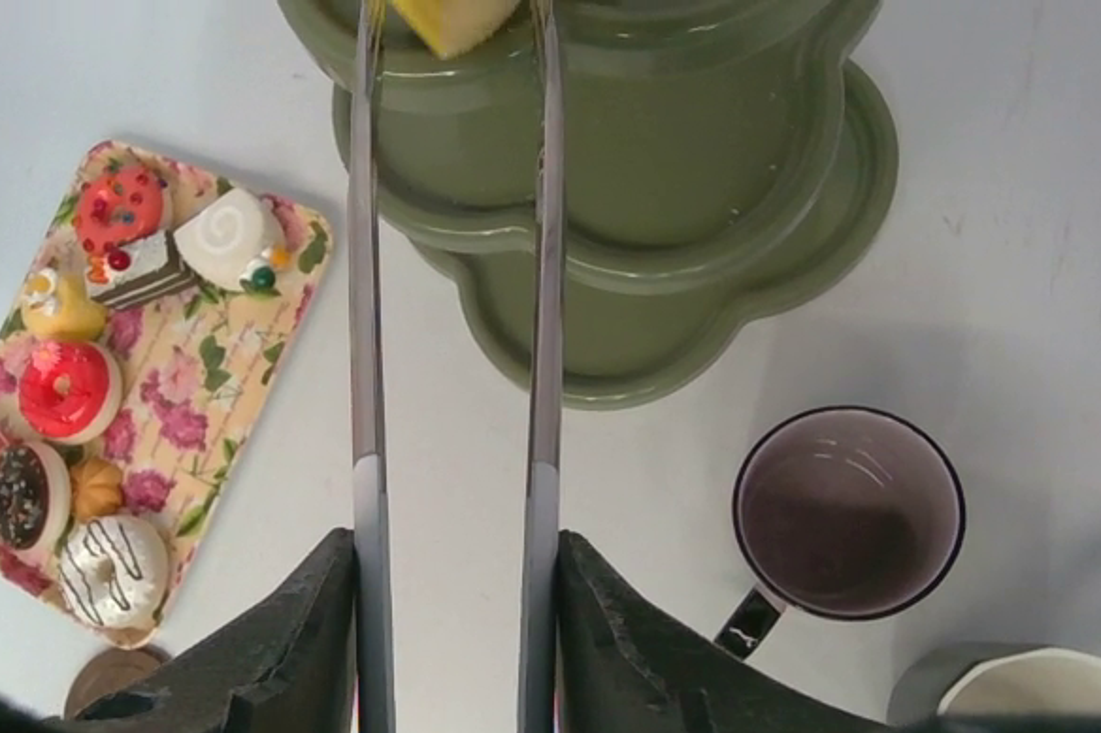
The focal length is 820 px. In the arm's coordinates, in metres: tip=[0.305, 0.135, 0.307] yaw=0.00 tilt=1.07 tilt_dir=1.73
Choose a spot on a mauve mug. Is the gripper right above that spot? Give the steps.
Mauve mug: at (847, 488)
Spot straight below the gripper: (618, 566)
Gap right in the image: about 0.115 m
Gap up in the image: about 0.038 m
Image right, in the arm's axes = (cos(yaw), sin(yaw)) = (cos(0.00), sin(0.00)) = (1.000, 0.000)
Image up, in the arm's axes = (-sin(yaw), cos(yaw)) = (0.000, 1.000)
Move = gap right * image right + gap up * image up = 0.115 * (1.000, 0.000) + 0.038 * (0.000, 1.000) = (0.115, 0.038) m
Target = tip + move = (0.305, 0.135) + (0.115, 0.038) = (0.420, 0.173) m
Distance to move = sqrt(0.115^2 + 0.038^2) = 0.121 m
Lined up (within 0.02 m)? 0.121 >= 0.02, so no
